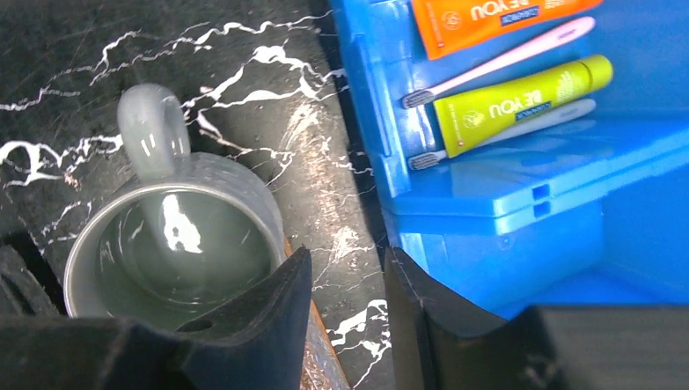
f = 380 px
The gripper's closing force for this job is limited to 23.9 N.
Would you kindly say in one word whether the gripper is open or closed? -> Open
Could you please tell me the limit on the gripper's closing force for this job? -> 23.9 N
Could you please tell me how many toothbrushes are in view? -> Two toothbrushes
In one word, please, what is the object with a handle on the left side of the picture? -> Mug
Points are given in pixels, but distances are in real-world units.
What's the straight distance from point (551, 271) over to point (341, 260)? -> 21.0 centimeters
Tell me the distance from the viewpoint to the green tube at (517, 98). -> 29.0 centimeters
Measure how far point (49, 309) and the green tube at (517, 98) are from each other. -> 36.7 centimeters
